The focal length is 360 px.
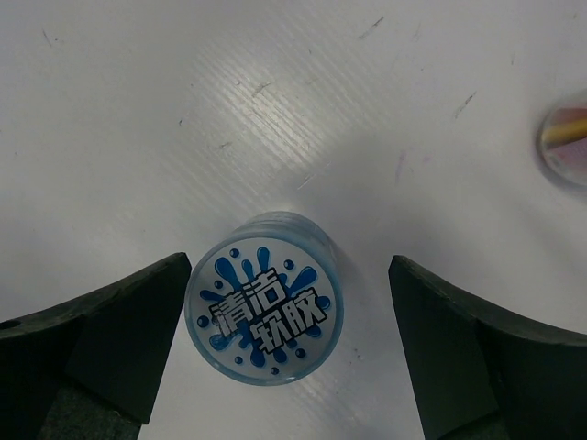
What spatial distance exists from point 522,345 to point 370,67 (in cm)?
16.8

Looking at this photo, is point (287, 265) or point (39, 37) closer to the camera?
point (287, 265)

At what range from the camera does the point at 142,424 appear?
0.11 meters

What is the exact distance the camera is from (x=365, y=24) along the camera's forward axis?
19.1cm

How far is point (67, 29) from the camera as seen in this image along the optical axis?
19.7 cm

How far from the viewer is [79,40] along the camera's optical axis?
0.648ft

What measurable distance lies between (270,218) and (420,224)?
0.09 metres

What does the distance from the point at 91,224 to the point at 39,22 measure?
115 millimetres

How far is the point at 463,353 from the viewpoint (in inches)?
3.17

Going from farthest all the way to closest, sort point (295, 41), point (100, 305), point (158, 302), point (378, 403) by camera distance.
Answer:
point (378, 403)
point (295, 41)
point (158, 302)
point (100, 305)

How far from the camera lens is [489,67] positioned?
0.627 feet

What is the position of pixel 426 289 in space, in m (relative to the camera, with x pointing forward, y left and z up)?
(0.104, -0.036, -0.021)

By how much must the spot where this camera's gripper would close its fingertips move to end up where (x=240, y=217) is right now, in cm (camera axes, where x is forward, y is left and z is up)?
(5.8, 2.9, 1.9)

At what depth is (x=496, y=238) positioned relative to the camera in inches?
7.98

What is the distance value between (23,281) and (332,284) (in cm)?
19.8

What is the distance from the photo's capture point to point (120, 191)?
0.681ft

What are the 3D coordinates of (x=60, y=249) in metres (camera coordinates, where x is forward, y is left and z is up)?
(0.213, 0.144, -0.019)

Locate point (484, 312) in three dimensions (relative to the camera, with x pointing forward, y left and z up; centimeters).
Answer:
(8.7, -4.5, -2.3)

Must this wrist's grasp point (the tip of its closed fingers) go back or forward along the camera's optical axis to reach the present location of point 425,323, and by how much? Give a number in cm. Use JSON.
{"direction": "back", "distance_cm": 4.3}

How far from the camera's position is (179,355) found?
0.718ft

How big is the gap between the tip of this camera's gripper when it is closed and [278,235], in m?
0.02

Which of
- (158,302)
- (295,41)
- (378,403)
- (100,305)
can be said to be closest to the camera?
(100,305)

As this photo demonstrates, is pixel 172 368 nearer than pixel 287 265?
No

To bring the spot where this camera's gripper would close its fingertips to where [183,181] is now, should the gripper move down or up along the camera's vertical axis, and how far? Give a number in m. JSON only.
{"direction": "up", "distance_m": 0.039}

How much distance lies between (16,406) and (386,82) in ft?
0.64

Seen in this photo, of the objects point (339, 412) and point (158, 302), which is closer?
point (158, 302)

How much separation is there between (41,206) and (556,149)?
0.28 metres
